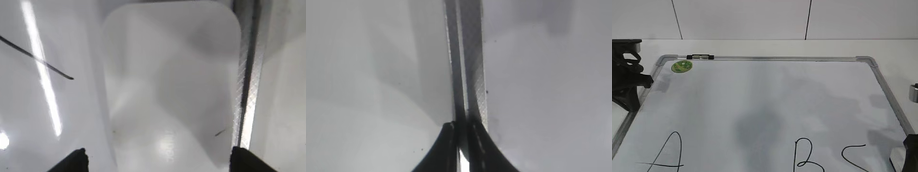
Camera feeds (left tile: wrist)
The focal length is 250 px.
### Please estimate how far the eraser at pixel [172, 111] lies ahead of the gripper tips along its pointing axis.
About 10mm along the axis.

